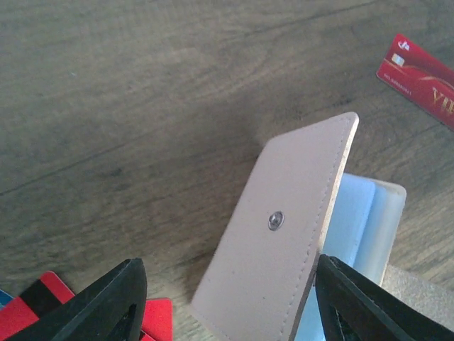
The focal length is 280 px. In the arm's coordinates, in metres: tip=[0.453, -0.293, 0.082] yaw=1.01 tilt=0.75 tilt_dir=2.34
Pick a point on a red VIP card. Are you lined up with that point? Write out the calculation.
Red VIP card: pixel (408, 69)
Spot straight below the gripper: (209, 267)
Offset right in the image: about 0.166 m
Offset up in the image: about 0.153 m
Image right, in the arm's axes = (cos(yaw), sin(yaw)) = (cos(1.01), sin(1.01)) = (0.532, 0.847)
Image up, in the arm's axes = (-sin(yaw), cos(yaw)) = (-0.847, 0.532)
Move = offset right * image right + offset up * image up = 0.166 * (0.532, 0.847) + 0.153 * (-0.847, 0.532) = (-0.041, 0.222) m
Goal = tip + move = (0.453, -0.293) + (-0.041, 0.222) = (0.412, -0.071) m
Distance to move = sqrt((-0.041)^2 + 0.222^2) = 0.226 m
Lined up (within 0.02 m)? 0.226 >= 0.02, so no
